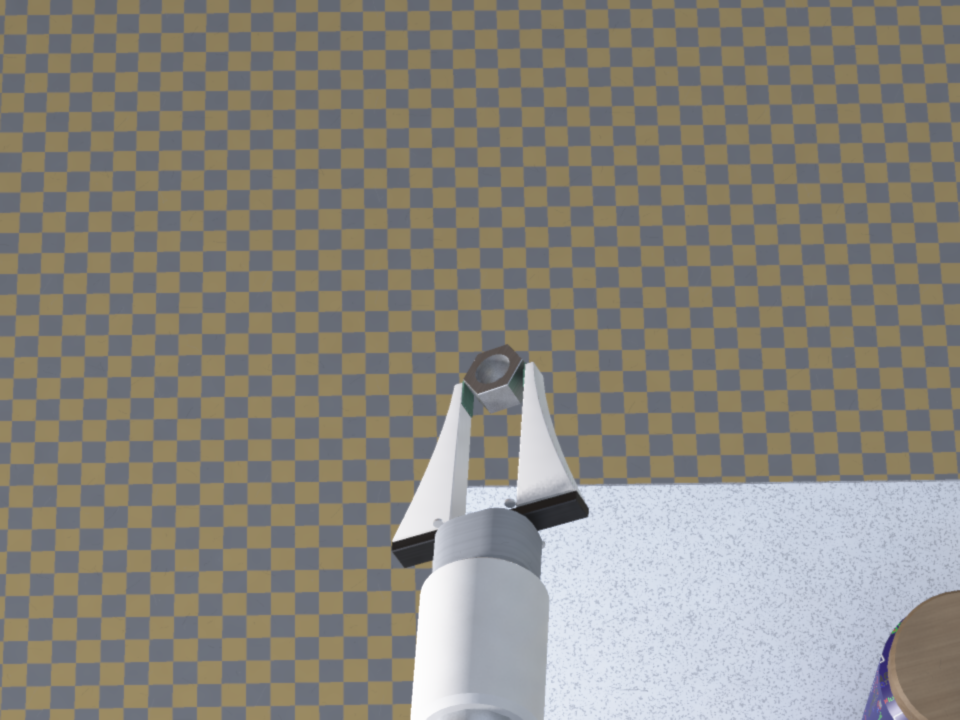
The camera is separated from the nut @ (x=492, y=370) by 1.66 m.
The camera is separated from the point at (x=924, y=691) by 1.77 m.
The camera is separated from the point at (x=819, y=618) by 1.92 m.
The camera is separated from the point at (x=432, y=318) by 2.81 m.
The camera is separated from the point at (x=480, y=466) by 2.76 m.
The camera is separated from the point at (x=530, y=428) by 1.61 m.
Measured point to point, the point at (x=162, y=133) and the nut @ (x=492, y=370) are 1.25 m apart.
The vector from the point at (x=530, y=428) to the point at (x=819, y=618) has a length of 0.36 m.
